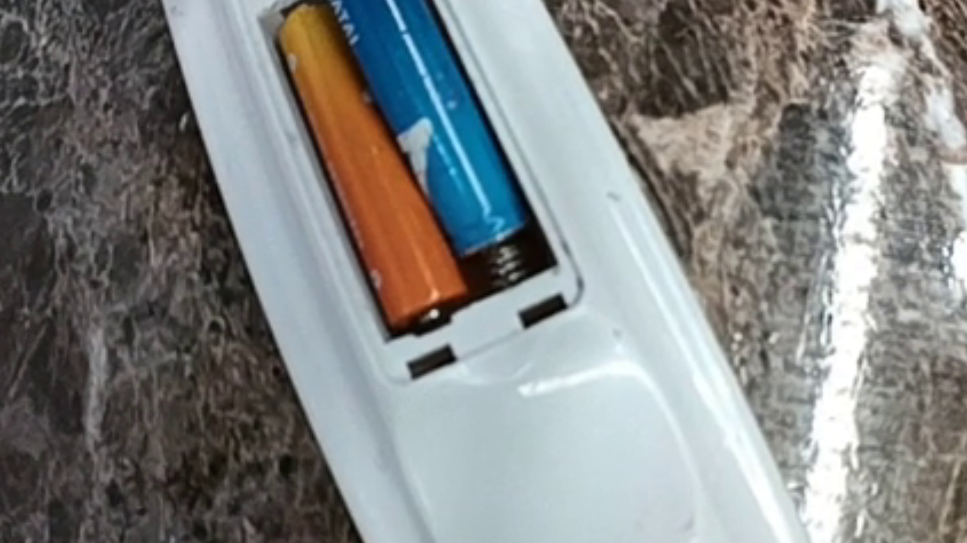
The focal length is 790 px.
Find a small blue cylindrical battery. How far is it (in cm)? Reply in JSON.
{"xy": [420, 88], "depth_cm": 8.8}
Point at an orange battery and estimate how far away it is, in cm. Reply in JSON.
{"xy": [413, 273], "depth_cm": 8.6}
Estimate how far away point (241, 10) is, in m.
0.096
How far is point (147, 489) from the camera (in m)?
0.100
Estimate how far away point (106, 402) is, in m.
0.102
